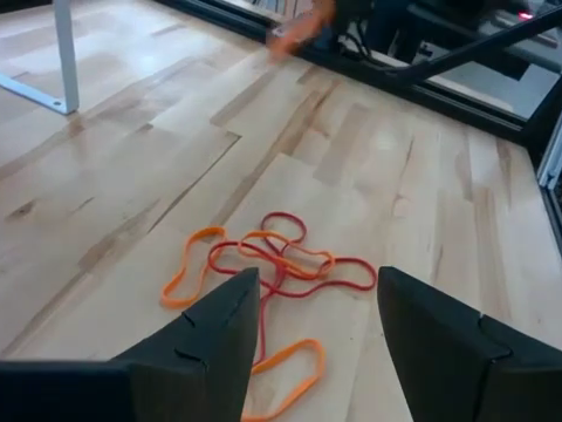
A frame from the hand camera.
(1) How far away does the spot at (473, 352) sit from the point where this was shot? I need it in mm.
Solution: It's about 62 millimeters away.
(2) How much distance separates the camera from the spot at (230, 273)? I need it in mm.
Solution: The camera is 280 millimeters from the spot at (230, 273).
(3) Camera distance of the spot at (35, 123)? I need it in mm.
Solution: 350 millimeters.
